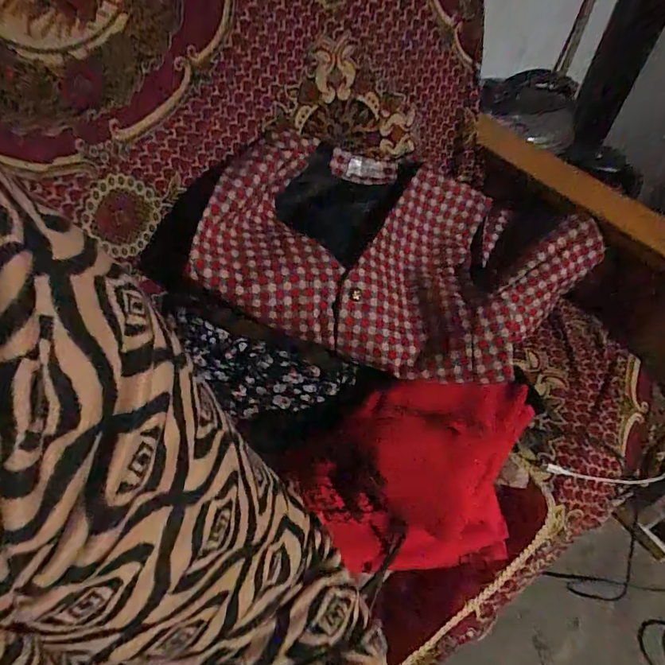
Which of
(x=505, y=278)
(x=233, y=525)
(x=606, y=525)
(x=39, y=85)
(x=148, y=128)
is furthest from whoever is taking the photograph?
(x=606, y=525)

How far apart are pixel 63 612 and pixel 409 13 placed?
661 mm

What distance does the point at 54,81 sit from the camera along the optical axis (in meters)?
0.470

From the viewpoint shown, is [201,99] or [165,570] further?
[201,99]

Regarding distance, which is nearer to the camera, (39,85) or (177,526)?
(177,526)

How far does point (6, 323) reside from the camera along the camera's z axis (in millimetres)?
122

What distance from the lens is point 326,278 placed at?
1.798ft

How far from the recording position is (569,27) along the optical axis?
0.896 meters

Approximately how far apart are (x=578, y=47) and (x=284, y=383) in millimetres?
937

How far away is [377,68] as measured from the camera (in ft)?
2.033

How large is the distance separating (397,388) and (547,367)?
223mm

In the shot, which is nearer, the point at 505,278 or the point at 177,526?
the point at 177,526

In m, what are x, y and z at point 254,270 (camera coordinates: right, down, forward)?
(-0.088, -0.070, 0.536)

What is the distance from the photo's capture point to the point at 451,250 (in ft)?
2.096

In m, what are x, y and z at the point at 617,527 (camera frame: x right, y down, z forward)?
(0.493, 0.337, 0.826)

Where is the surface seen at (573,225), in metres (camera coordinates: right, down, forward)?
(0.313, -0.139, 0.619)

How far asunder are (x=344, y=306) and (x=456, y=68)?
38.3 cm

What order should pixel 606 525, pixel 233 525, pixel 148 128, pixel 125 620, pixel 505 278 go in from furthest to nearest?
pixel 606 525, pixel 505 278, pixel 148 128, pixel 233 525, pixel 125 620

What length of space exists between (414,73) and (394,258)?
0.823ft

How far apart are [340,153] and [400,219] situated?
0.121 meters

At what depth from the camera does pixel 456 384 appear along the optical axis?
0.547 meters

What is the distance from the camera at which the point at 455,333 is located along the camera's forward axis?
560 mm

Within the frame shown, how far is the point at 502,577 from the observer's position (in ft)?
1.674
